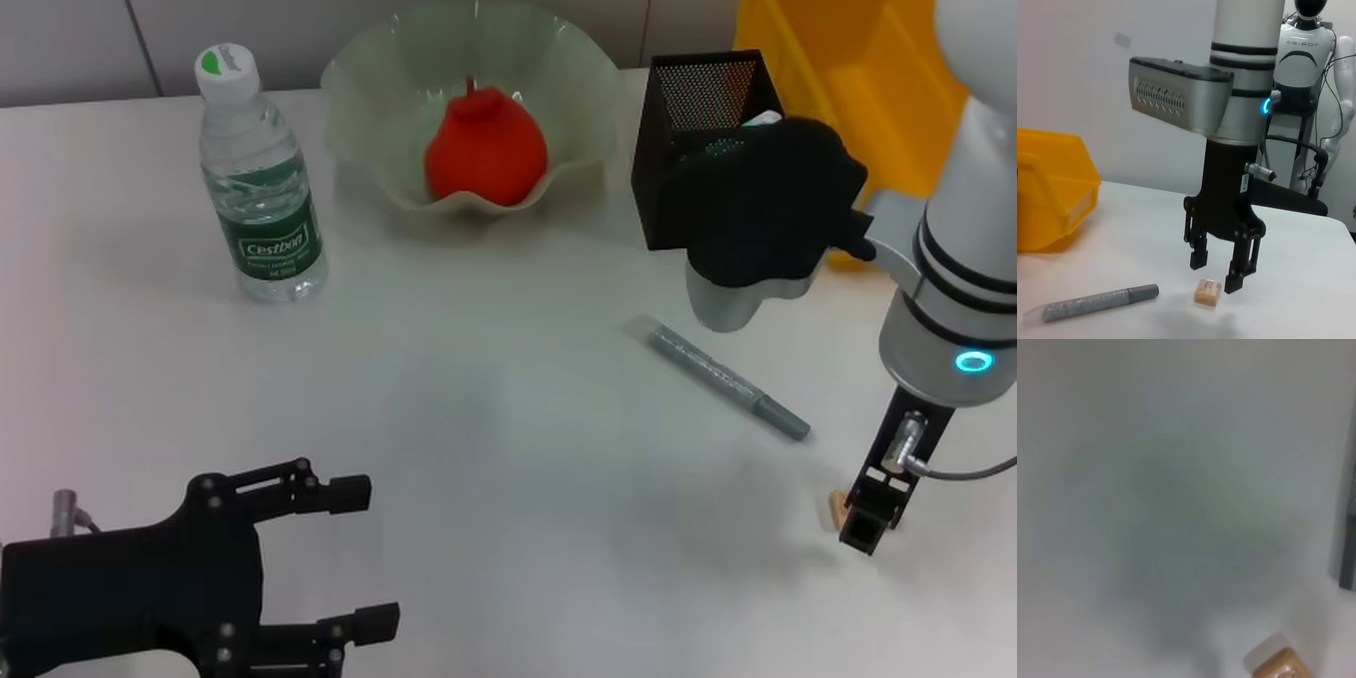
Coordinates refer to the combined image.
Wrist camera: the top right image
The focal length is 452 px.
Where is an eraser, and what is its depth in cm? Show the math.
Location: (1206, 291)
Endpoints: (1196, 289), (1219, 295)
Apparent size = sqrt((1219 - 1196)**2 + (295 - 289)**2) = 24 px
Physical size ~ 2.5 cm
Distance from the camera = focal length * physical size / apparent size = 452 * 2.5 / 24 = 47.1 cm
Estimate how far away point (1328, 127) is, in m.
2.550
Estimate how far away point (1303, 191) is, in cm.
252.1
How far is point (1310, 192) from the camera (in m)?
2.125
